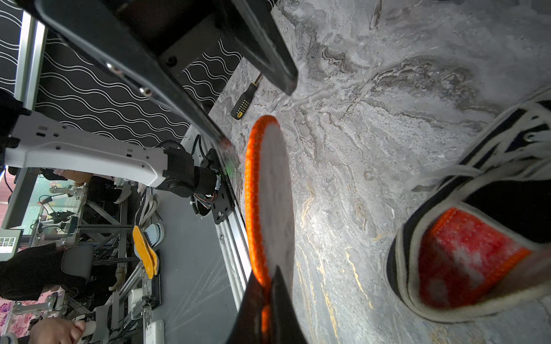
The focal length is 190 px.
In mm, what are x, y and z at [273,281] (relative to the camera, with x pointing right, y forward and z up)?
(3, 80, -44)

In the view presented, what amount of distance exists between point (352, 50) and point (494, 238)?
284 millimetres

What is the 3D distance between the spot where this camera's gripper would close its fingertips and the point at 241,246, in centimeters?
33.2

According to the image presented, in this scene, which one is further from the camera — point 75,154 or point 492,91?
point 75,154

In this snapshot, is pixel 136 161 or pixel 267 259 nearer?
pixel 267 259

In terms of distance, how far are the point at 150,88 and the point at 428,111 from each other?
0.948 feet

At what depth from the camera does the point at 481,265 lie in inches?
6.60

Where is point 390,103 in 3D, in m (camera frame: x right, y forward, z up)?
(0.169, 0.262, 0.083)

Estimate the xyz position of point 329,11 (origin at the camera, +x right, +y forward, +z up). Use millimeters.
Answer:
(118, 360, 274)

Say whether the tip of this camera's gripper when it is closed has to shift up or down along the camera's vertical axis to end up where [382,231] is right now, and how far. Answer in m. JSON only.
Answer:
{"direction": "down", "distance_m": 0.023}

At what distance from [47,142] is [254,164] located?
354mm

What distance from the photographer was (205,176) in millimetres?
468

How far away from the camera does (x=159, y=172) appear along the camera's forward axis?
0.376m

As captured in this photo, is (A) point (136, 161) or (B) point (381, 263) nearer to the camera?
(B) point (381, 263)

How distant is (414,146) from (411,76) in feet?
0.292

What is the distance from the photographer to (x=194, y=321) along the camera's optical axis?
0.462m

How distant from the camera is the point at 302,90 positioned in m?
0.370

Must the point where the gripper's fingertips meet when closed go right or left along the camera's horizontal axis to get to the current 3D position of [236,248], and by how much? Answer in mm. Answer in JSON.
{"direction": "left", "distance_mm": 66}

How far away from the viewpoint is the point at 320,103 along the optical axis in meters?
0.337

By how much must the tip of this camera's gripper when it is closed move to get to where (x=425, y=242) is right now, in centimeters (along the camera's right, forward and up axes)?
(15.8, 9.7, -1.8)

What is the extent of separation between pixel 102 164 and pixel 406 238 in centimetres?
44.2

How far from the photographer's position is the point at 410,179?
0.761 ft

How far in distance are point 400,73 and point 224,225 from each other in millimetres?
420

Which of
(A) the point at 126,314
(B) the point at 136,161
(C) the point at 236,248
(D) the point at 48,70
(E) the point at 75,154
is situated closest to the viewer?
(E) the point at 75,154

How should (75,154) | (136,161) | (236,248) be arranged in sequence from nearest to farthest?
(75,154) < (136,161) < (236,248)

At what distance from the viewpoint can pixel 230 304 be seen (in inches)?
15.50

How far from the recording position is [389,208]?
0.788 ft
